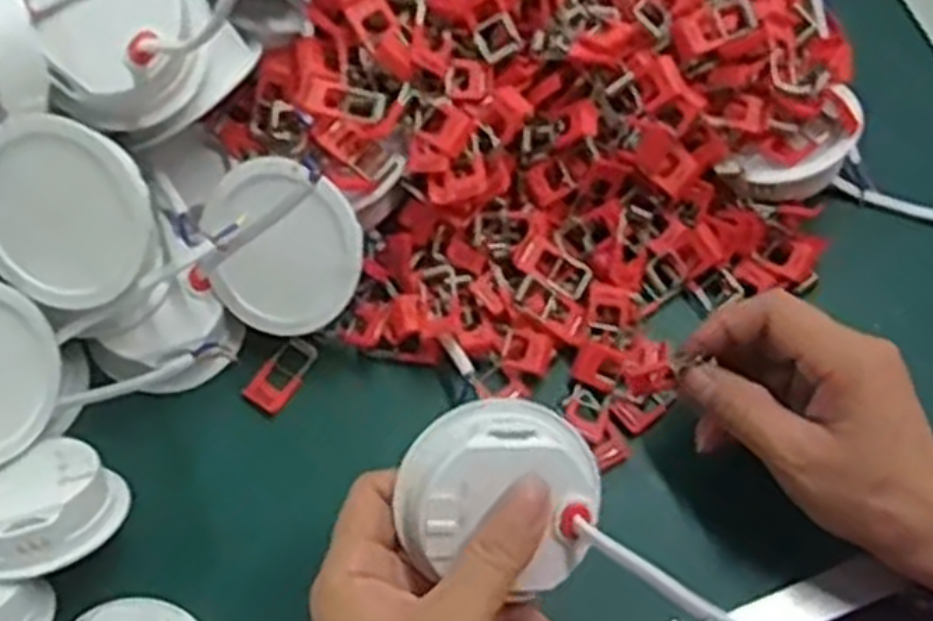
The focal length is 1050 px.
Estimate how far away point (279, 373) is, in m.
0.472
